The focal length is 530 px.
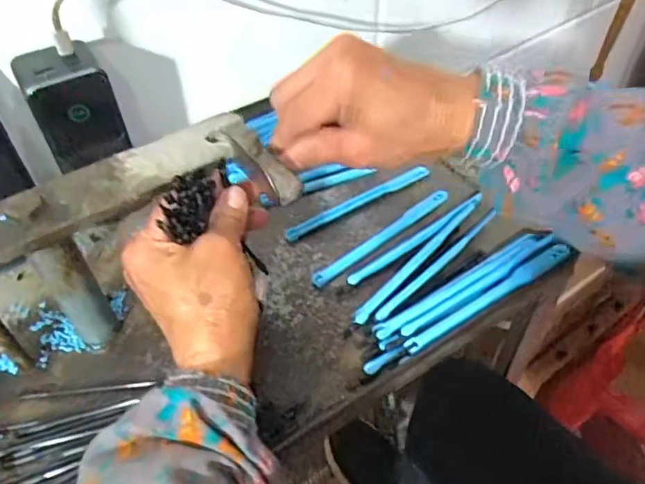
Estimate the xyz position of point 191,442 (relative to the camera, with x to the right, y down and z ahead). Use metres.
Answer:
(-0.057, 0.088, 0.233)

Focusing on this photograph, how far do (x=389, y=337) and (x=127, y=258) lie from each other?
16.9cm

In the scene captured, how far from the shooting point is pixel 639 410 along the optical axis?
64.4 centimetres

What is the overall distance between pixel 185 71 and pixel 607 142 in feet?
1.113

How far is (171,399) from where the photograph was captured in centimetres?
24.3

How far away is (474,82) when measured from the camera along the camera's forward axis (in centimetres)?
29.9

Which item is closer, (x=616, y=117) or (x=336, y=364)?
(x=616, y=117)

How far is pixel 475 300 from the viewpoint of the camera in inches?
14.01

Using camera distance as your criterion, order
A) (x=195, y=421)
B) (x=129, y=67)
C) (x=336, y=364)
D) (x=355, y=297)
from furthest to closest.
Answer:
1. (x=129, y=67)
2. (x=355, y=297)
3. (x=336, y=364)
4. (x=195, y=421)

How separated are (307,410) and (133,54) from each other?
308 mm

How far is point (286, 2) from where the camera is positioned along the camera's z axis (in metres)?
0.500

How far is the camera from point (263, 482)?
0.236 meters

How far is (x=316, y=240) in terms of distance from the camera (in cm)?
42.5

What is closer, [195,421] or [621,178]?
[195,421]

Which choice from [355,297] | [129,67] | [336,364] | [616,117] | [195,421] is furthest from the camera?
[129,67]

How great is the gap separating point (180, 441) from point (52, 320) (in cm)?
19.6

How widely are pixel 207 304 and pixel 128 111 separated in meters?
0.248

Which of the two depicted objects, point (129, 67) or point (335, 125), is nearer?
point (335, 125)

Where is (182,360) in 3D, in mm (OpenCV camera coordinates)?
(-71, 60, 272)

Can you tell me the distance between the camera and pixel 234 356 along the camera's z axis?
273 millimetres

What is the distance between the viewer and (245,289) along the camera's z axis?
0.286 m

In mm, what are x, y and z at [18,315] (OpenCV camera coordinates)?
(-218, 53, 381)

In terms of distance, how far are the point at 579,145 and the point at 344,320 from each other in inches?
7.22
